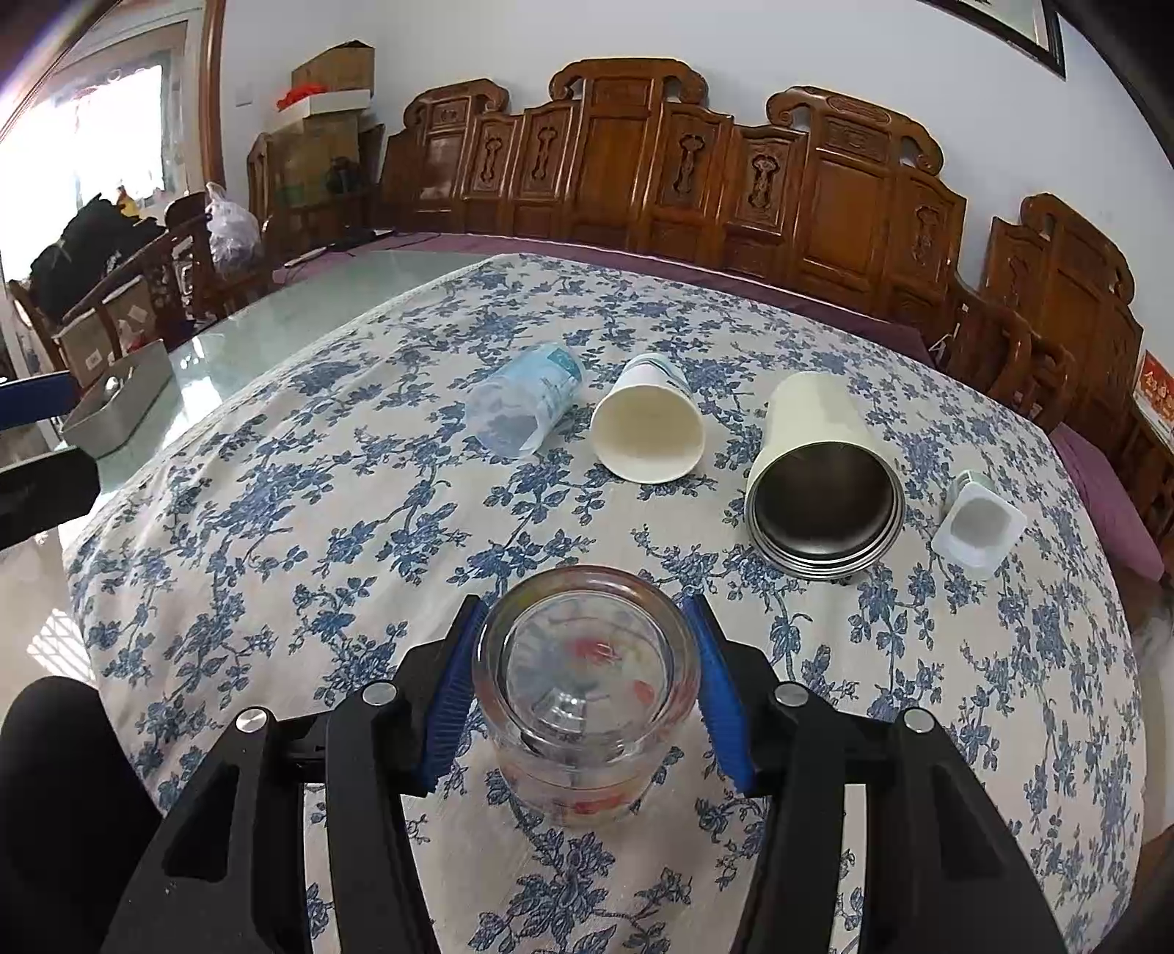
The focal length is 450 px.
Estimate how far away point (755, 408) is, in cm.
37.4
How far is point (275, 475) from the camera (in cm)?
28.7
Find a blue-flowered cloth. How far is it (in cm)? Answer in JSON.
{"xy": [315, 531], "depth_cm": 25.2}
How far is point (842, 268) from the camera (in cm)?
97.6
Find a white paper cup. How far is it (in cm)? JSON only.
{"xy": [650, 425], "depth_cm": 27.7}
